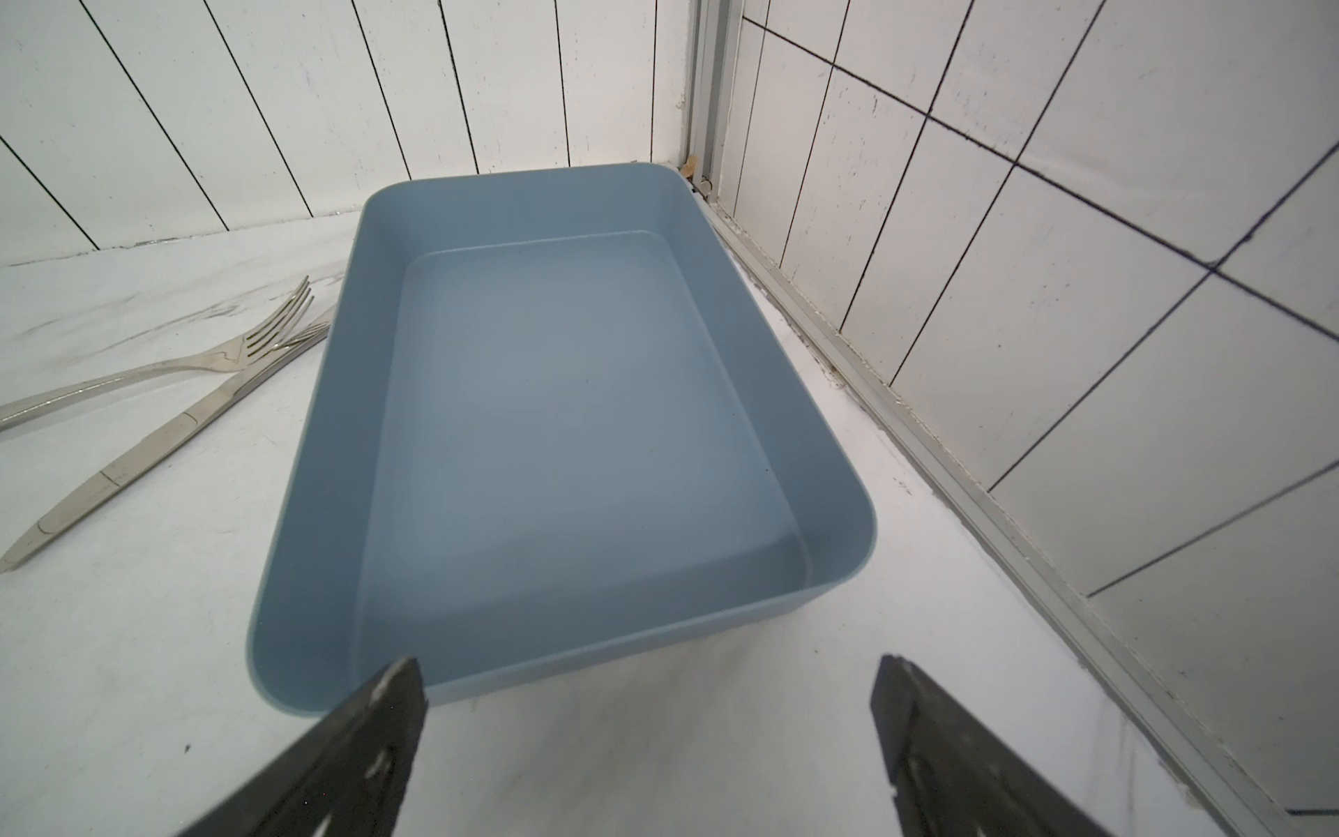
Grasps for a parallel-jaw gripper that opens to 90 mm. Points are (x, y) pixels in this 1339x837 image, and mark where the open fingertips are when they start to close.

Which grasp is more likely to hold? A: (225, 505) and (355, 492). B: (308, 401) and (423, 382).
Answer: B

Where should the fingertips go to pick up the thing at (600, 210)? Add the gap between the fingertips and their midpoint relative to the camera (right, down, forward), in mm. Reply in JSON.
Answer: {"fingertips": [[302, 420], [422, 395]], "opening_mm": 50, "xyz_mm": [-130, -5, 212]}

